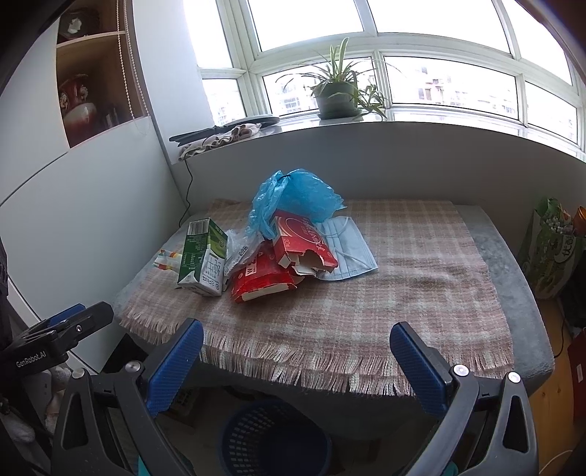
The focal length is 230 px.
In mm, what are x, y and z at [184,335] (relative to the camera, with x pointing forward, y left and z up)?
(87, 50, -37)

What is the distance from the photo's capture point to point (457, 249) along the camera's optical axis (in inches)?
11.83

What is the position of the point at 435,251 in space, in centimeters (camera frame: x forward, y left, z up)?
(31.0, -22.6, 0.2)

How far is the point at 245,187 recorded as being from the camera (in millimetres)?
600

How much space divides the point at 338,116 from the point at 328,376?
69.1 cm

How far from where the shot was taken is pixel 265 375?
222mm

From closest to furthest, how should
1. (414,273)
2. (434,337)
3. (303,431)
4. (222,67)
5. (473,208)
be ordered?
(434,337) → (414,273) → (473,208) → (303,431) → (222,67)

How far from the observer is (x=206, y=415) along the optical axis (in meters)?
0.712

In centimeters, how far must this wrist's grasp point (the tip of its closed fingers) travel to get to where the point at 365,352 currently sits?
13.3

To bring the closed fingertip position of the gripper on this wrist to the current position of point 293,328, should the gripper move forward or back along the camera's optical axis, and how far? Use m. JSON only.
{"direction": "forward", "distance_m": 0.130}

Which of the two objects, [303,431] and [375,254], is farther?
[303,431]

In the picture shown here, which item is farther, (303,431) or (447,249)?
(303,431)

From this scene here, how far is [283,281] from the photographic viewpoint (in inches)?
11.14

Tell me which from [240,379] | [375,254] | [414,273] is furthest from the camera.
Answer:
[375,254]

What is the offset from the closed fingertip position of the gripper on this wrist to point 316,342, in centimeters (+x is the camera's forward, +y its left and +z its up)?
(10.9, -2.4, -6.5)

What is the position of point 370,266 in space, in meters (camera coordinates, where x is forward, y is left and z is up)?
(0.312, -0.110, -0.020)

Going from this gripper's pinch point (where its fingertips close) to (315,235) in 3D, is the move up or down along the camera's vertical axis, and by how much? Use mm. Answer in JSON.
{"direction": "up", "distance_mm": 63}

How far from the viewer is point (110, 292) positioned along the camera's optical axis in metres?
0.454

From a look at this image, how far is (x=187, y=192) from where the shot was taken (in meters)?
0.639

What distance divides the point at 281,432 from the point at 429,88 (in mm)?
1658

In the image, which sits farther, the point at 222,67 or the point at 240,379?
the point at 222,67

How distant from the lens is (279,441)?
46.3 cm

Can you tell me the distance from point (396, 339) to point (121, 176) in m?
0.703

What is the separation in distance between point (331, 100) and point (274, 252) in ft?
1.829

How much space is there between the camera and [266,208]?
324 mm

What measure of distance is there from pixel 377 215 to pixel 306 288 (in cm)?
22.7

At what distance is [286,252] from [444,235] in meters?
0.283
